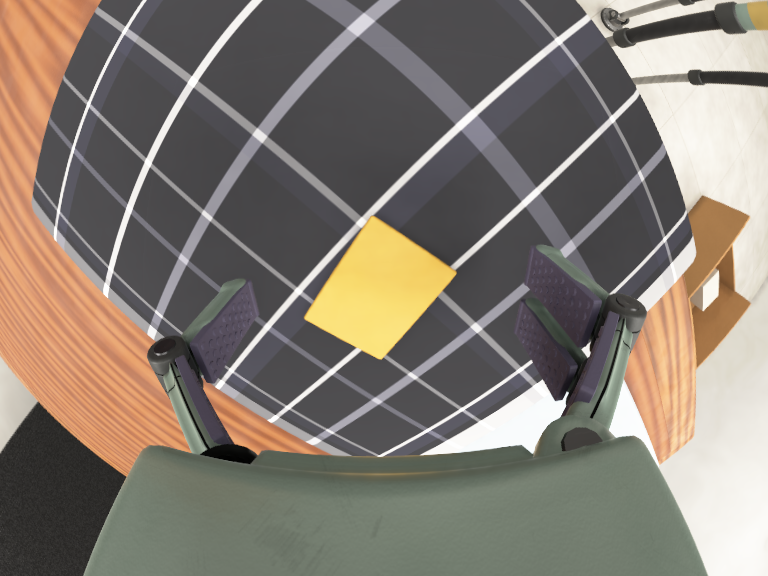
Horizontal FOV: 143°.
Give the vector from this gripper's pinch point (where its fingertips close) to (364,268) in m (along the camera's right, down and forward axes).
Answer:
(-0.013, -0.014, 0.043)

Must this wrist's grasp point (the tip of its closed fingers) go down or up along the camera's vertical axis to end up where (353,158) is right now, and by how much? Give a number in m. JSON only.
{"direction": "up", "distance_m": 0.069}

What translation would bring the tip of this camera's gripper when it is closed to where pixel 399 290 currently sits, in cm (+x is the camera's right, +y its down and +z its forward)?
(0.7, -0.1, 5.0)

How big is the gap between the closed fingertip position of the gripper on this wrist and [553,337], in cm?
7.0

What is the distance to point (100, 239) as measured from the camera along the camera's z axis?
164 millimetres

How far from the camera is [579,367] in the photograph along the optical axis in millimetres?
94

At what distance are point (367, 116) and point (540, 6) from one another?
4.77 inches

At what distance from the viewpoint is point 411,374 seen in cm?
21.6

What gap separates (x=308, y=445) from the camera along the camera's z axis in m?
0.30

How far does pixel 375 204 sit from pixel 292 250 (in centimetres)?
5.5

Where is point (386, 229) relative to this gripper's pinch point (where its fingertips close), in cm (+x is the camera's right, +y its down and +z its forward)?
(-0.1, -3.4, 3.2)

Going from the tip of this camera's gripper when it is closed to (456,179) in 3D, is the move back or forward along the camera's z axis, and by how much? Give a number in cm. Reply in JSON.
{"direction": "forward", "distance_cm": 2.2}

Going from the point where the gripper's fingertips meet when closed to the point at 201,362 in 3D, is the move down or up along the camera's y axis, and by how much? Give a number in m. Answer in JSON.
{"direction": "down", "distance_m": 0.022}

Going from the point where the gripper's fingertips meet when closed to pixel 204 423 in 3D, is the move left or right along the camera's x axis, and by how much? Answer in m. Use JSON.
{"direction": "left", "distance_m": 0.044}

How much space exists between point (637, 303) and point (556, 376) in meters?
0.04

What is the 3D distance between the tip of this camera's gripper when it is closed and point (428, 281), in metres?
0.05

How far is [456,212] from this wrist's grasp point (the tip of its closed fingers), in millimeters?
65

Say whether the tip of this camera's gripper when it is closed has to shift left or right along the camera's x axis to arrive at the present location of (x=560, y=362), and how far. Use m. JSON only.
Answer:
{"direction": "right", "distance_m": 0.062}

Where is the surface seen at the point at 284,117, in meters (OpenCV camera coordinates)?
(-0.051, -0.088, 0.136)

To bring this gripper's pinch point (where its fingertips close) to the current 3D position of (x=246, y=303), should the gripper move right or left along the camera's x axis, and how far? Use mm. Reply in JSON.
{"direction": "left", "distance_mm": 60}
